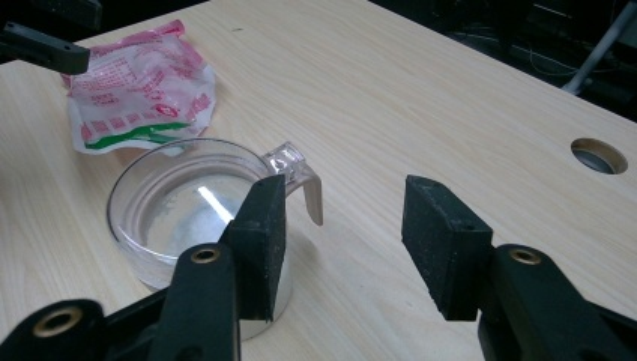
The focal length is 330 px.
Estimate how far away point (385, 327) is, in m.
0.22
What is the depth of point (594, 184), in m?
0.30
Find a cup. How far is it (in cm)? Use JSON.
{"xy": [179, 191], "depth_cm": 17.8}
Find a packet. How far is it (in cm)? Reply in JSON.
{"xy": [141, 100], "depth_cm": 31.0}
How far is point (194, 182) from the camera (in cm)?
18.1
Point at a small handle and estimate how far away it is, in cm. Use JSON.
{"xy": [284, 160], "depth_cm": 17.3}
